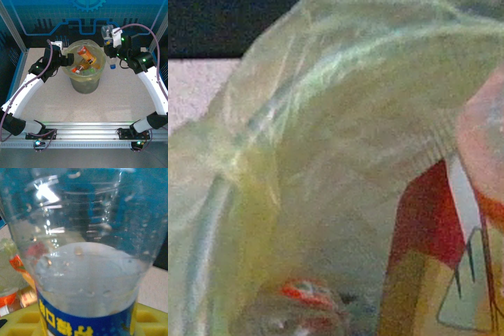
Question: Report the depth value at point (182, 195).
Options: 66.7 centimeters | 15.9 centimeters | 32.6 centimeters | 136.3 centimeters
Answer: 15.9 centimeters

Question: Find the distance between point (400, 105) and the camera.
Options: 14.1 centimeters | 23.5 centimeters
Answer: 23.5 centimeters

Question: does point (383, 46) exceed 40 centimeters in distance from the camera
Options: Yes | No
Answer: No

Question: What's the camera depth reading for point (461, 102)?
Options: 88.0 centimeters | 25.5 centimeters | 47.3 centimeters | 13.7 centimeters
Answer: 25.5 centimeters

Question: Need depth of point (170, 161) from the camera.
Options: 9.5 centimeters | 16.5 centimeters | 5.4 centimeters | 3.1 centimeters
Answer: 16.5 centimeters

Question: how far point (485, 173) from point (170, 161)
Options: 9.4 centimeters | 59.3 centimeters | 17.4 centimeters | 32.1 centimeters
Answer: 9.4 centimeters

